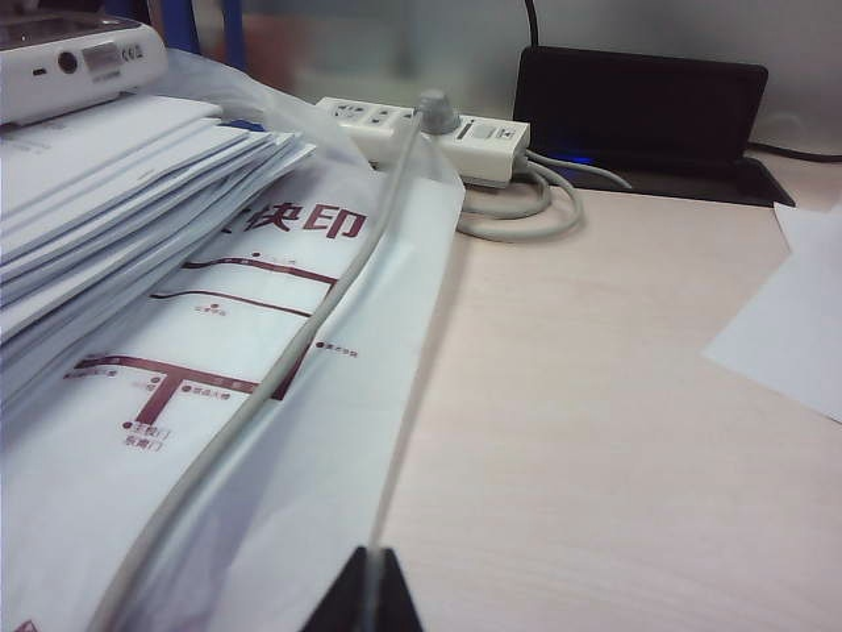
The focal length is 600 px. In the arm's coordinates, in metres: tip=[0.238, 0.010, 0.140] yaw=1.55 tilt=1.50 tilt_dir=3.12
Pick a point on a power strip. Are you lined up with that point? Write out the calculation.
Power strip: at (483, 145)
Spot straight below the gripper: below the image
Offset right in the image ~ 0.048 m
Offset up in the image ~ 0.425 m
Image right, in the arm's axes = (cos(yaw), sin(yaw)) = (cos(1.55), sin(1.55)) = (0.021, 1.000)
Image up, in the arm's axes = (-sin(yaw), cos(yaw)) = (-1.000, 0.021)
Move = offset right * image right + offset up * image up = 0.048 * (0.021, 1.000) + 0.425 * (-1.000, 0.021) = (-0.424, 0.057) m
Goal = tip + move = (0.238, 0.010) + (-0.424, 0.057) = (-0.186, 0.067) m
Distance to move = sqrt((-0.424)**2 + 0.057**2) = 0.428 m
Lined up (within 0.02 m)? 0.428 >= 0.02, so no
